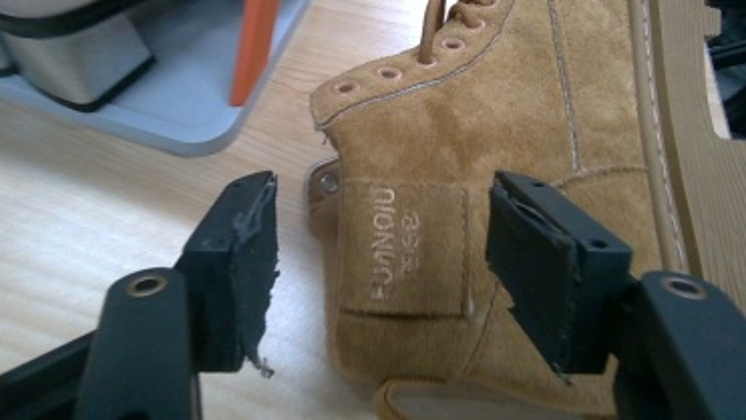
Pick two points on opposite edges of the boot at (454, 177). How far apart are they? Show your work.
Real size ≈ 13.9 cm
Edge pixels: (310, 177), (680, 177)
Apparent size = 680 − 310 = 370 px
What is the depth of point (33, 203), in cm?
20.4
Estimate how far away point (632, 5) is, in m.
0.164
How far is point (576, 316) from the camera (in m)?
0.070
